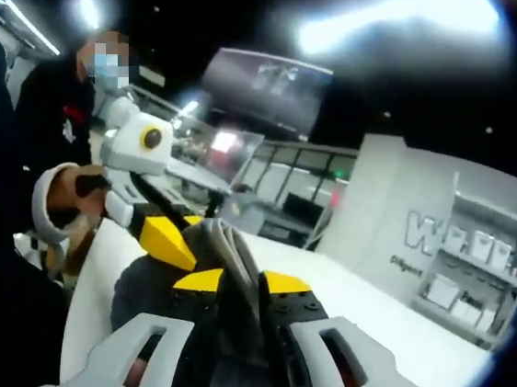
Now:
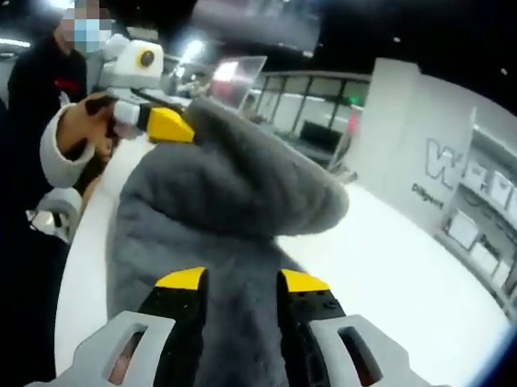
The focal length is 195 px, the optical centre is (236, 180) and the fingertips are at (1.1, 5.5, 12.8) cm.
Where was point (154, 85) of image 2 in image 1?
[157, 171]
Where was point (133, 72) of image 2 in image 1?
[135, 152]
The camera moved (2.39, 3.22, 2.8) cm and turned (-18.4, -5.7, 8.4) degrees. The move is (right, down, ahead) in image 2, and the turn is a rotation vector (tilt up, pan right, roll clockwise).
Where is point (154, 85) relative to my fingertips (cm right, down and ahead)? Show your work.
In image 1: (157, 171)
Lens distortion: too large to triangulate
Estimated depth ~ 22.7 cm
Right of the camera ~ -11.3 cm
Down from the camera ~ -13.2 cm
From the fingertips = (right, down, depth) - fingertips = (-11.3, -13.2, 22.7) - (1.1, 5.5, 12.8) = (-12.4, -18.7, 9.9) cm
Would closing now pinch that exact spot? no
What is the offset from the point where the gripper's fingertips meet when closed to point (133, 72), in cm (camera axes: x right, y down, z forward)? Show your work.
In image 1: (135, 152)
Lens distortion: too large to triangulate
Estimated depth ~ 19.2 cm
Right of the camera ~ -12.9 cm
Down from the camera ~ -13.7 cm
From the fingertips = (right, down, depth) - fingertips = (-12.9, -13.7, 19.2) - (1.1, 5.5, 12.8) = (-14.0, -19.2, 6.4) cm
Would closing now pinch that exact spot? no
